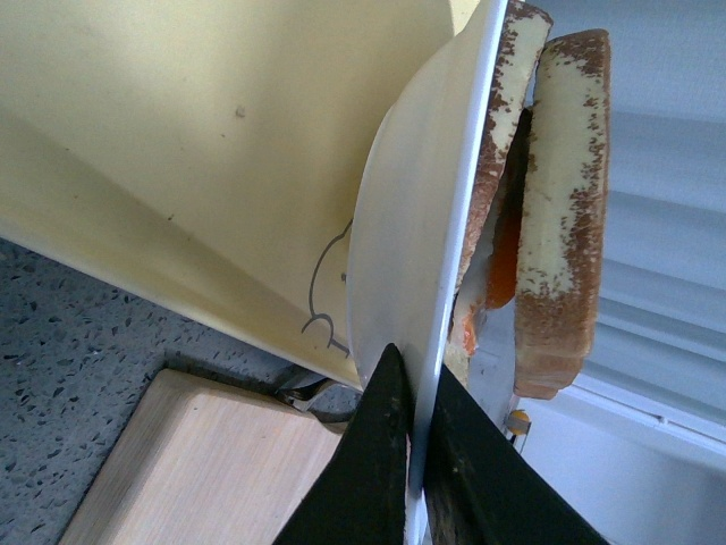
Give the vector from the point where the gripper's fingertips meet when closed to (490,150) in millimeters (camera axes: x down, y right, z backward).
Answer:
(-51, 22, -12)

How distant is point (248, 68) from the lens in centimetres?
12.0

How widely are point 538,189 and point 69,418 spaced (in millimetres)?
129

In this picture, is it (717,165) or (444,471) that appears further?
(717,165)

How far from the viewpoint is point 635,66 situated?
31.3 cm

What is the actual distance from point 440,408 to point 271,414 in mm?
91

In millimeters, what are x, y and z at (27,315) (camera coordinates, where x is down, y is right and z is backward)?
(7, -67, -90)

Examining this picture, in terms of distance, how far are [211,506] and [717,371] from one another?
33.61 inches

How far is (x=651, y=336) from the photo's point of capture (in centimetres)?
71.6

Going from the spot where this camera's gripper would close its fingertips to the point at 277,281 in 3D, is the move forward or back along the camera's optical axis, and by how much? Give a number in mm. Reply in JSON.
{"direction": "forward", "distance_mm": 51}

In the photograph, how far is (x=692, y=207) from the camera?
0.421m

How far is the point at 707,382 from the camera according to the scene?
775 mm

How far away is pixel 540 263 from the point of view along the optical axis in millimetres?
118

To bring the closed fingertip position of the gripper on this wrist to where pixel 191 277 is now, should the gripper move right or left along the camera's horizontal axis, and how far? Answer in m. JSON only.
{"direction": "left", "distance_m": 0.055}

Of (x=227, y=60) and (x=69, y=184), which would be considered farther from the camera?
(x=227, y=60)

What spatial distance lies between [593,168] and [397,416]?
0.086 metres

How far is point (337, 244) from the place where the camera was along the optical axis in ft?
0.593

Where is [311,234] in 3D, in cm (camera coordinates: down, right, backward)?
(-1.6, -1.8, -16.3)

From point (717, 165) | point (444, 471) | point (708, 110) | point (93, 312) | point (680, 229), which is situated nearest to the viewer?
point (444, 471)

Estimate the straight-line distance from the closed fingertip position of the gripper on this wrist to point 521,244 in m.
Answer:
0.046

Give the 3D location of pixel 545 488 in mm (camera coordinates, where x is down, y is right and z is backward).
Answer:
(29, 26, -63)

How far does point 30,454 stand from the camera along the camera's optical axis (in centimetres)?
9.9

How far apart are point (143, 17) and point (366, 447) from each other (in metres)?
0.093

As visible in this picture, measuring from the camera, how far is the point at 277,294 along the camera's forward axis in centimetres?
15.5

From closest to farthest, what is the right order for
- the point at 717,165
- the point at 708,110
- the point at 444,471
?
the point at 444,471 < the point at 708,110 < the point at 717,165

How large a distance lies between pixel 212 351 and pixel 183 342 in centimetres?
1.3

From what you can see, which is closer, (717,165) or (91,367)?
(91,367)
